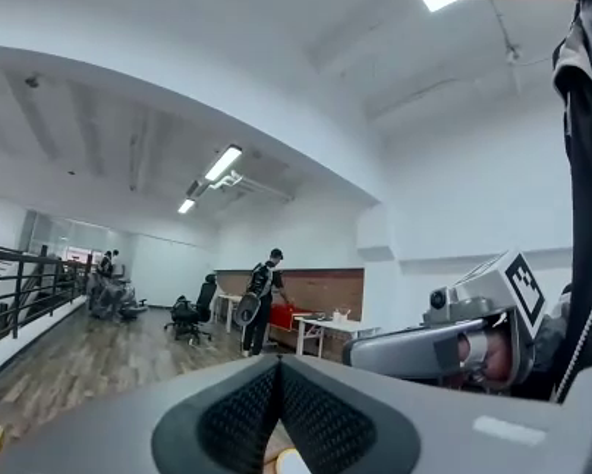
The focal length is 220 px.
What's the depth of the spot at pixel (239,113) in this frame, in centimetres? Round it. 140 centimetres
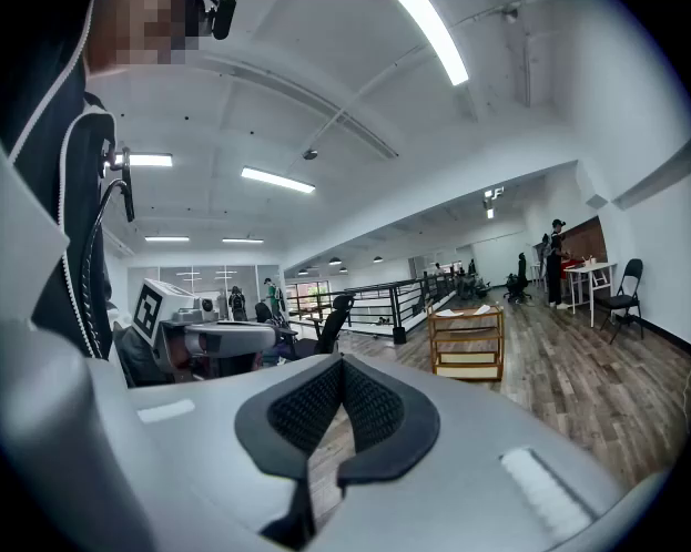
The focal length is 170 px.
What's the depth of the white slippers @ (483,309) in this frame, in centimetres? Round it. 129 centimetres
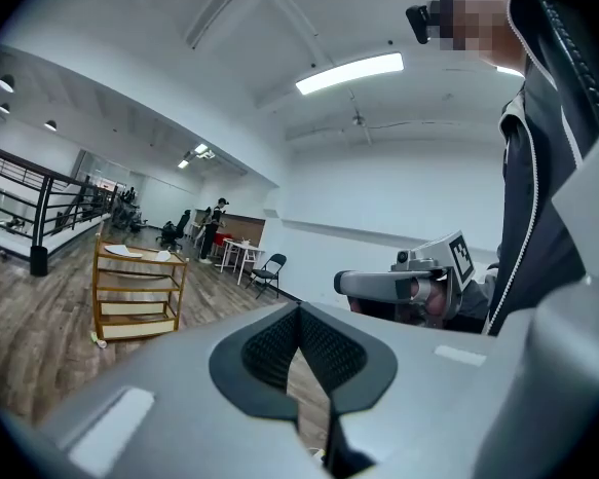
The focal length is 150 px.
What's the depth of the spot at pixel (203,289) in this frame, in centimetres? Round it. 213 centimetres
